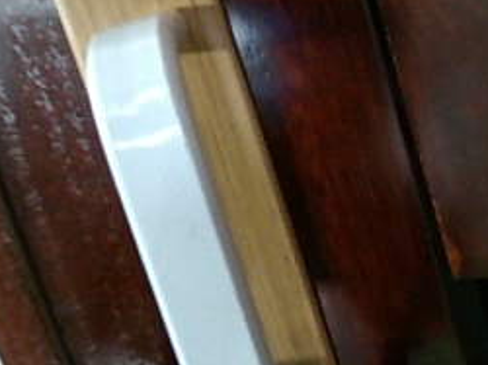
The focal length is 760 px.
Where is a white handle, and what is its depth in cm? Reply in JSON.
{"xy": [137, 90], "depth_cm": 11.8}
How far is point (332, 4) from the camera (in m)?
0.15
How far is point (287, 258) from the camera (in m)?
0.15
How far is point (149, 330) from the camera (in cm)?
16.0
